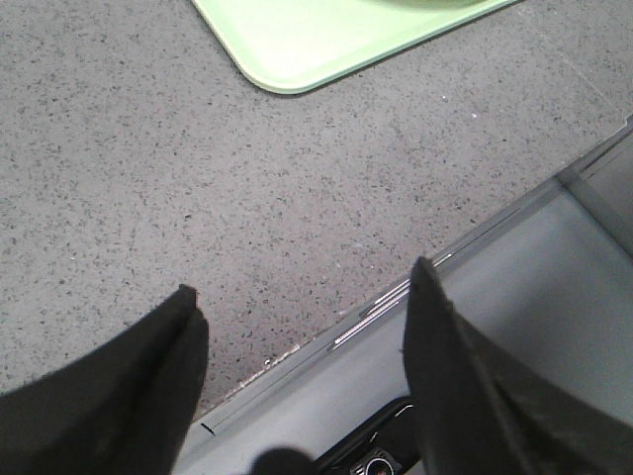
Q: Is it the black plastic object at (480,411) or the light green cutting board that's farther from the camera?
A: the light green cutting board
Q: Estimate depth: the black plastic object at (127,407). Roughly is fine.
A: ~77mm
